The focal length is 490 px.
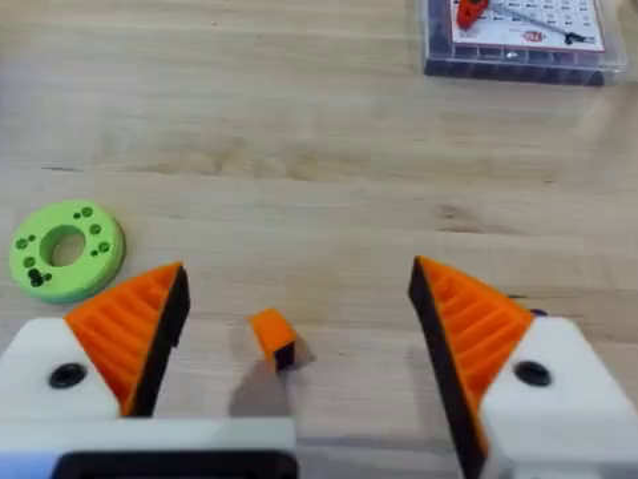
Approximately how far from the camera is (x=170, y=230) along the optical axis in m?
0.429

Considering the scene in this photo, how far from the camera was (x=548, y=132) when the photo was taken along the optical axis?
49.3cm

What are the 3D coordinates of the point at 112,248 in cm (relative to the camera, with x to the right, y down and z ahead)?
(-17.3, 0.7, 39.8)

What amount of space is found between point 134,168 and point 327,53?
236mm

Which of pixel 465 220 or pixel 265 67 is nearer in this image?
pixel 465 220

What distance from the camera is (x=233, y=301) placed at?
0.407 meters

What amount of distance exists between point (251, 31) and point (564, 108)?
1.105ft

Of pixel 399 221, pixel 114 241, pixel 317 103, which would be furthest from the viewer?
pixel 317 103

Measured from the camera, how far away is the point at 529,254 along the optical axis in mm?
439

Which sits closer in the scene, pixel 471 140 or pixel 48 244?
pixel 48 244

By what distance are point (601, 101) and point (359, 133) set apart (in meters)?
0.253

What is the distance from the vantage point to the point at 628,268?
44.0cm

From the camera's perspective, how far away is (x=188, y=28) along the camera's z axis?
0.524 metres

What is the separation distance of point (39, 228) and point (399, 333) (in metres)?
0.317

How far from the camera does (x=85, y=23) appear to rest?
20.50 inches

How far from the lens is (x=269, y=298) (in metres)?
0.410

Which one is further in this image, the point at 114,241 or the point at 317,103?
the point at 317,103

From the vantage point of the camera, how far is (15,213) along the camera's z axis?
16.78 inches

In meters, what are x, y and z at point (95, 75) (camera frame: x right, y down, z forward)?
(-0.234, -0.172, 0.493)

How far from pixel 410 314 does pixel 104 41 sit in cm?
42.6

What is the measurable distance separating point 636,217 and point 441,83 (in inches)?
8.72

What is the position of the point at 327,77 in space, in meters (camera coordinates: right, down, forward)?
(0.009, -0.169, 0.507)

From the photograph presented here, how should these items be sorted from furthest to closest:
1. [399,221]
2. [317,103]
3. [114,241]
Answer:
[317,103] → [399,221] → [114,241]
